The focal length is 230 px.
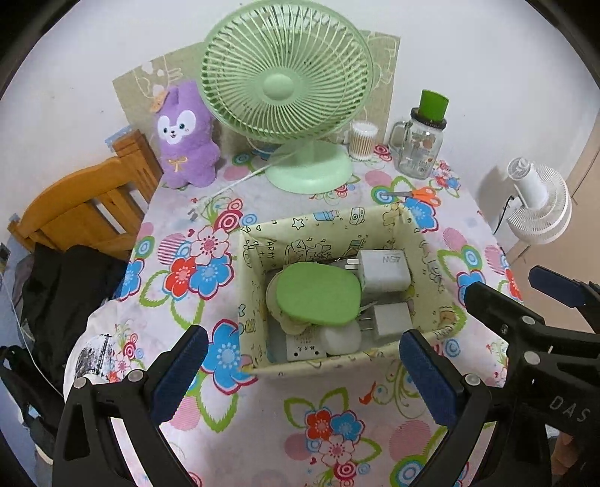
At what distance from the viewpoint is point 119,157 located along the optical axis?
0.365 m

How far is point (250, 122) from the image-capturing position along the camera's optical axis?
252 millimetres

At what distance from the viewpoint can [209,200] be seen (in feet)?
1.321

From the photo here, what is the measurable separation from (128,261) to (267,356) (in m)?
0.823

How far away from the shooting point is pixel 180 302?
0.301m

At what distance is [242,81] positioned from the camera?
192mm

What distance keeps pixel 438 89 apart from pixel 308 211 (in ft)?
1.453

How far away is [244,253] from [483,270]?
0.378 meters

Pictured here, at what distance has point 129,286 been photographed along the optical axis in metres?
0.317

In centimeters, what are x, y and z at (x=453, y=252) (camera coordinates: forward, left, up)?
(32.6, -25.4, 1.5)

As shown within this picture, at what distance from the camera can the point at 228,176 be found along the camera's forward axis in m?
0.441

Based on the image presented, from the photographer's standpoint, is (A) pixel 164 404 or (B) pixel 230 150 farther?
(B) pixel 230 150

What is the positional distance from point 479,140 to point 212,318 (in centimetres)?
80.1

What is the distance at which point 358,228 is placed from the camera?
26.1cm

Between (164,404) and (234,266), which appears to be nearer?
(164,404)

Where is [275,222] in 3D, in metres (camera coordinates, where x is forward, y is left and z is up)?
(0.240, 0.029, 0.041)

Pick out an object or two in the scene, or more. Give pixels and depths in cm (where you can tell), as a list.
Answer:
- green oval case (317, 296): 23.9 cm
- purple plush (185, 139): 34.3 cm
- smaller white plug (389, 320): 24.6 cm
- wooden chair (83, 201)
- cream fabric basket (259, 291)
- green desk fan (285, 93): 20.6 cm

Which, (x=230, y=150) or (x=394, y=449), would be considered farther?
(x=230, y=150)
